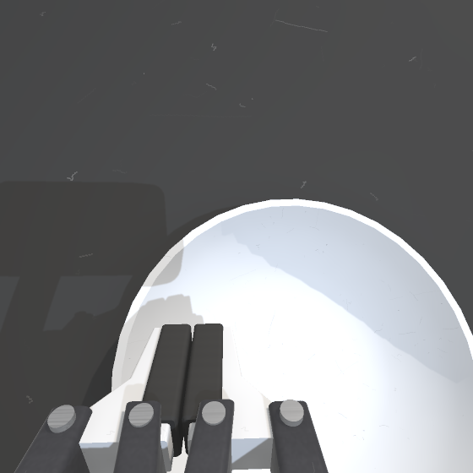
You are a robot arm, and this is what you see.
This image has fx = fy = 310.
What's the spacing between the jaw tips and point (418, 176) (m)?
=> 0.154 meters.
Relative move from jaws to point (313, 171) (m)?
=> 0.057 meters right, 0.024 meters up, 0.098 meters forward.
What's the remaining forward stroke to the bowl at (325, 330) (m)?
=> 0.038 meters.
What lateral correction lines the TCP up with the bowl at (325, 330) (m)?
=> 0.053 meters right.
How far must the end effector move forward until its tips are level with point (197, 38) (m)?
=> 0.157 meters.
